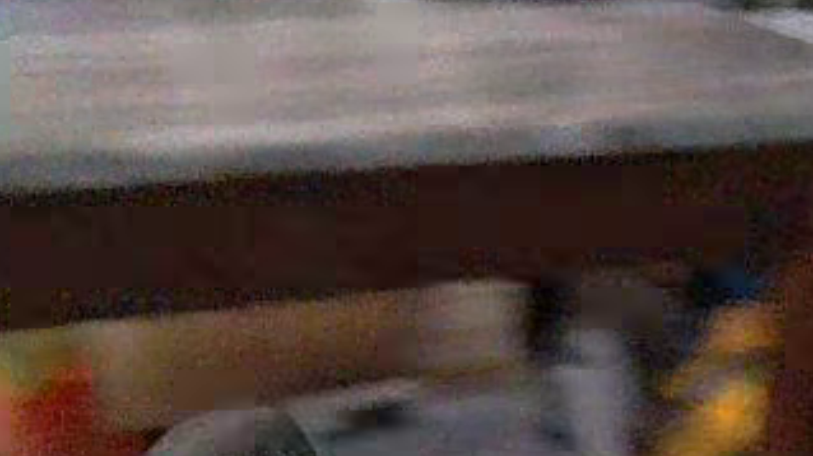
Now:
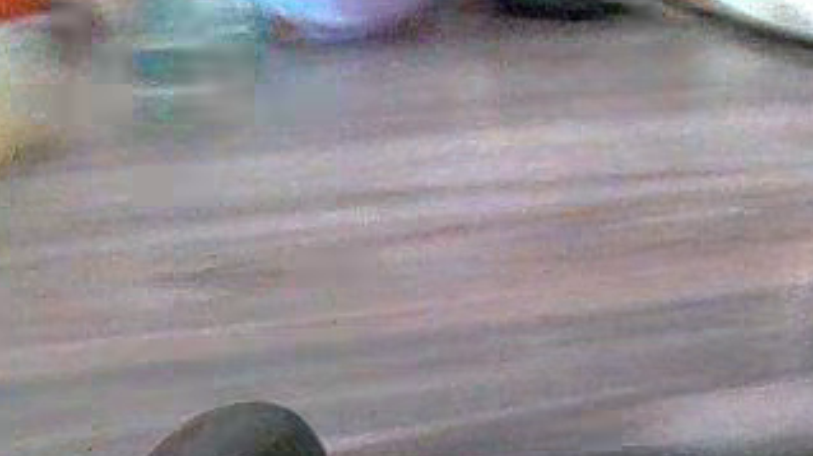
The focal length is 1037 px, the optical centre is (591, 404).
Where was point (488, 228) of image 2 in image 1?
[107, 83]
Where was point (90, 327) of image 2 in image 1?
out of view
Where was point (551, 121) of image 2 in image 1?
[188, 29]
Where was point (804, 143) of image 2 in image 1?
[367, 39]
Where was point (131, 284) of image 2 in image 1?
out of view
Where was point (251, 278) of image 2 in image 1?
out of view
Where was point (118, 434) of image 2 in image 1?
out of view
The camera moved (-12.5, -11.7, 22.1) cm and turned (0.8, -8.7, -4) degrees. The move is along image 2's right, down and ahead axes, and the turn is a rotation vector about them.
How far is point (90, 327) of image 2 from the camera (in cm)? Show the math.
Match in image 1: out of view, so can't triangulate
Depth: about 29.3 cm
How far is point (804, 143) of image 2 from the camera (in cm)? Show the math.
Match in image 1: (367, 39)
Lens distortion: small
Corrected for the turn = (367, 39) rotated by (-0.8, 8.7, 4) degrees = (553, 53)
Shift in x = 553 - 804 = -251 px
Pixels from centre = 553 - 591 = -38 px
Depth = (focal length * move right - pixels from centre * move ahead) / shift = (1037 * (-12.5) - (-38) * 22.1) / (-251) = (-12962.5 - (-839.8)) / (-251) = -12122.7 / (-251) = 48.3 cm
